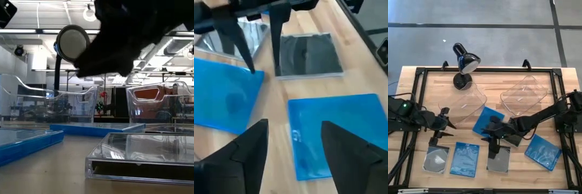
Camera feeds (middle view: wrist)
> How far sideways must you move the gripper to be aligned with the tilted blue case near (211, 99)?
It comes to 14.4 cm left.
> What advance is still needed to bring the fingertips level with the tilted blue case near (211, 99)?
Still 20.8 cm.
